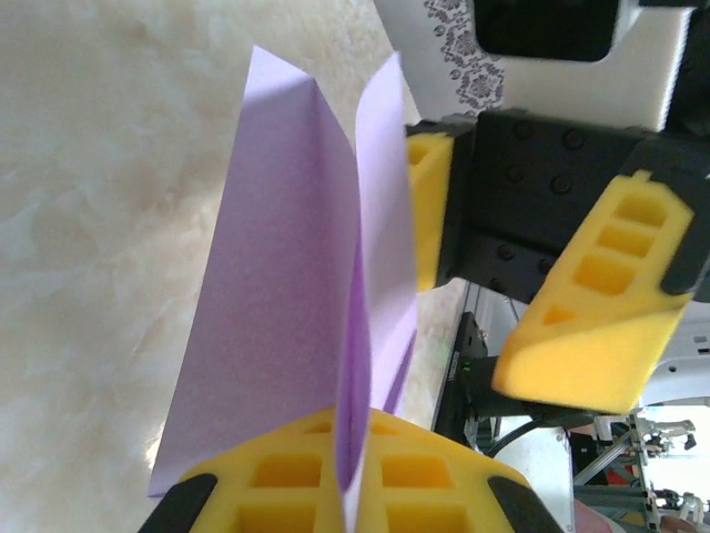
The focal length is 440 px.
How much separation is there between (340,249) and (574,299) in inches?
2.32

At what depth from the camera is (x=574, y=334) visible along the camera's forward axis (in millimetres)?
88

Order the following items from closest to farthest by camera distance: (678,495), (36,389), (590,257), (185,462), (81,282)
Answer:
(590,257) → (185,462) → (36,389) → (81,282) → (678,495)

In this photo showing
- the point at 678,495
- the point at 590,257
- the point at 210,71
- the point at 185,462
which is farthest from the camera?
the point at 678,495

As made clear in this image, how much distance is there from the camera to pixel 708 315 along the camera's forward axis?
0.346m

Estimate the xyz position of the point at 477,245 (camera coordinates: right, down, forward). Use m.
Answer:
(0.051, -0.010, 0.171)

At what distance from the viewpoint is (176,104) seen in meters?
0.227

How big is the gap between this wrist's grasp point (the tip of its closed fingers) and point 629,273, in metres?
0.069

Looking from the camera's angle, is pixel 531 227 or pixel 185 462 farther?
pixel 531 227

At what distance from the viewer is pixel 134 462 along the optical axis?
0.169 meters

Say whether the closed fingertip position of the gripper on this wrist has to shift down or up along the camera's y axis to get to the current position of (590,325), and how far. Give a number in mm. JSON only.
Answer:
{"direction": "up", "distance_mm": 23}

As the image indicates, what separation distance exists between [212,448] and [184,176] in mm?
145

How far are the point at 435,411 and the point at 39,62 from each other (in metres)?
0.383

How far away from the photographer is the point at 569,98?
14.1cm

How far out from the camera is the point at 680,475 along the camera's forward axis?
3384mm

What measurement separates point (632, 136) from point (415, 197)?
0.212ft

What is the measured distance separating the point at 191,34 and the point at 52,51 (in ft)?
0.291

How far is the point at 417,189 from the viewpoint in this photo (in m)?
0.132

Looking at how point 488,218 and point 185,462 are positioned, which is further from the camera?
point 488,218

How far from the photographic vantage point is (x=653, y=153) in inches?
4.51

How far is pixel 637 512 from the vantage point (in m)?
3.367

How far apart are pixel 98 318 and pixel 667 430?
4.501m

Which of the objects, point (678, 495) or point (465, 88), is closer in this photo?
point (465, 88)

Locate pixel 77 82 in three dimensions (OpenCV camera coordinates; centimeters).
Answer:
(-11.5, -8.0, 18.4)

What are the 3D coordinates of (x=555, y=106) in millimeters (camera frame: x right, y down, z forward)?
(70, -55, 145)

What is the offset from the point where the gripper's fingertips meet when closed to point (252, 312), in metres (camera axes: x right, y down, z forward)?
(-0.028, -0.022, 0.030)

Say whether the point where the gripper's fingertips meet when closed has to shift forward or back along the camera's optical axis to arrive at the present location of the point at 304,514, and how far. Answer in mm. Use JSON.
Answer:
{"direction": "back", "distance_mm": 34}
